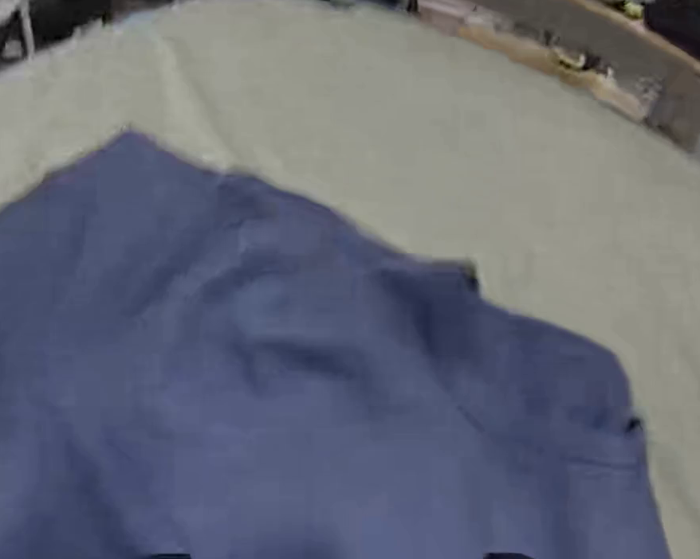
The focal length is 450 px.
estimated 3D distance, the spot at pixel column 572, row 501 to the spot at pixel column 684, row 533 (cm)	9.0
distance from the spot at pixel column 628, row 240 to the spot at pixel column 626, row 314 (cm)	10.8
distance camera to the spot at pixel column 628, row 240 (cm)	36.6
further back: the spot at pixel column 626, row 314 or the spot at pixel column 678, row 68	spot at pixel column 678, row 68
front-most of the spot at pixel column 684, row 533, the spot at pixel column 8, row 555	spot at pixel column 8, row 555
dist the spot at pixel column 8, row 555 to the spot at pixel column 678, row 68 (cm)	134.1
the spot at pixel column 663, row 140 observed depth (cm)	67.9
